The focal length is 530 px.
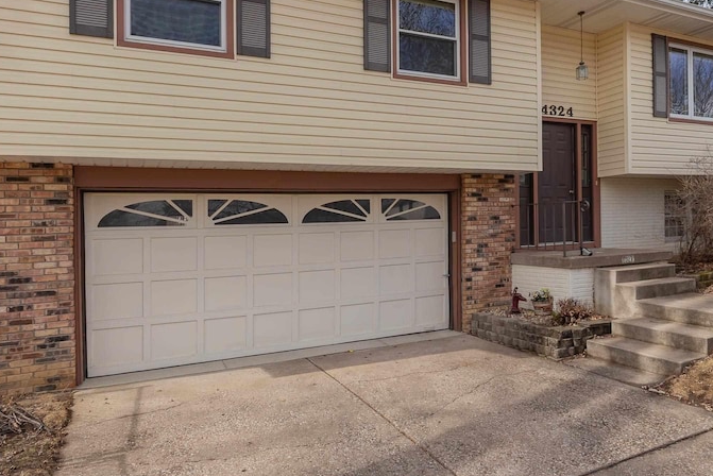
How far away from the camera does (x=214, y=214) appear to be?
6948 mm

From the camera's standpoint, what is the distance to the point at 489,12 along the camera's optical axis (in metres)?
7.58

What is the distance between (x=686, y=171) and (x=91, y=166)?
928 centimetres

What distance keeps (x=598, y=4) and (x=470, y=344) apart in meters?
5.71

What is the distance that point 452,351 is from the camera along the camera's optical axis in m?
6.96

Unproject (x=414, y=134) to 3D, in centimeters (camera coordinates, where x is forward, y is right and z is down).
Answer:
(705, 80, -137)

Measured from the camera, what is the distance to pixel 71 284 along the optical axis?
610cm

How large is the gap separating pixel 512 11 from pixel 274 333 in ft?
19.0

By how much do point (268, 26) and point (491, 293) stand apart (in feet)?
16.0

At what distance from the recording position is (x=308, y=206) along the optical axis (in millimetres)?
7410

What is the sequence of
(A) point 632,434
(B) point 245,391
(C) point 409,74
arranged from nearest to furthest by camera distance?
(A) point 632,434
(B) point 245,391
(C) point 409,74

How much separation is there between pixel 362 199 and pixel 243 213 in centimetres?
169

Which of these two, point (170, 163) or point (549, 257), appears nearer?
point (170, 163)

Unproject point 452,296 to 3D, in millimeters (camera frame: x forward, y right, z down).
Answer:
(8130, 1507, 920)

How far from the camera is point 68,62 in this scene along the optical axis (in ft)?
18.6

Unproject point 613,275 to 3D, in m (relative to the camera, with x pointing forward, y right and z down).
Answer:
(6.97, 3.55, 0.52)

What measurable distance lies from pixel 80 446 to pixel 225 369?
224 cm

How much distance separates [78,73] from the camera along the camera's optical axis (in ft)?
18.7

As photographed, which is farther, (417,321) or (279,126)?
(417,321)

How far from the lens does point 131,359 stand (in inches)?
261

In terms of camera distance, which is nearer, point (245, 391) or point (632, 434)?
point (632, 434)

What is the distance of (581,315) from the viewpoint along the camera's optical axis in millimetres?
6887

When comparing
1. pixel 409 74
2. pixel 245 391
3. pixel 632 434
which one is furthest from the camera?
pixel 409 74
